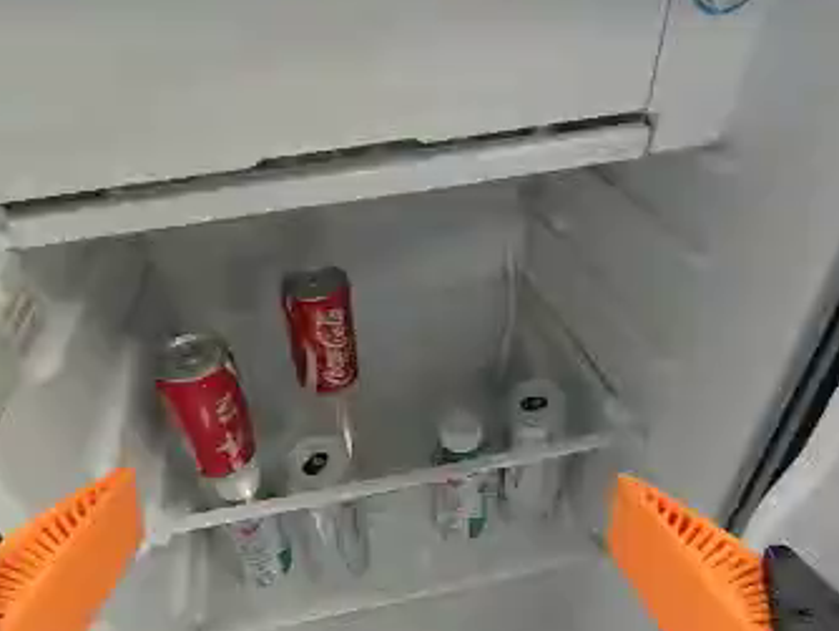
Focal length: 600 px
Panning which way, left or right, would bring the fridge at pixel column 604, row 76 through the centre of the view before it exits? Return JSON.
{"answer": "right"}
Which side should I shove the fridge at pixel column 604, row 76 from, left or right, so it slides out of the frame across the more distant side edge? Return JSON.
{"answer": "right"}
